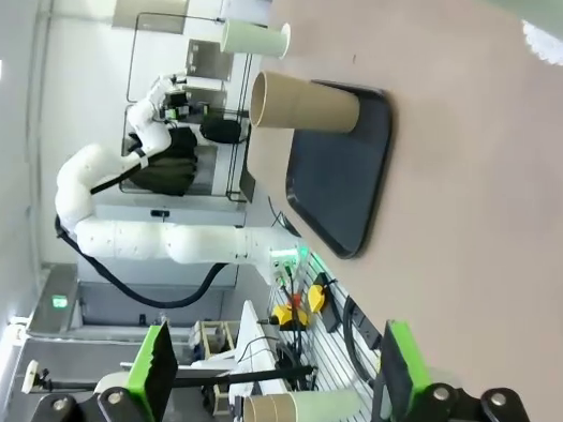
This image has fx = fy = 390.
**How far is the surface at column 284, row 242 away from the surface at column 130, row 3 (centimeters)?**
394.8 cm

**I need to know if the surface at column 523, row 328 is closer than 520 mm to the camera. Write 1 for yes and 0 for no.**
1

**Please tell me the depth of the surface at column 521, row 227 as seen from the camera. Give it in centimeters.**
30.7 cm

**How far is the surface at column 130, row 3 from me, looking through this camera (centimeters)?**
370.8 cm

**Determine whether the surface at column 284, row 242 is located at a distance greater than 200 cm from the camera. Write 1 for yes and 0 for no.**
0

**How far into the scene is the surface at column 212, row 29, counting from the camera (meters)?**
4.030 m

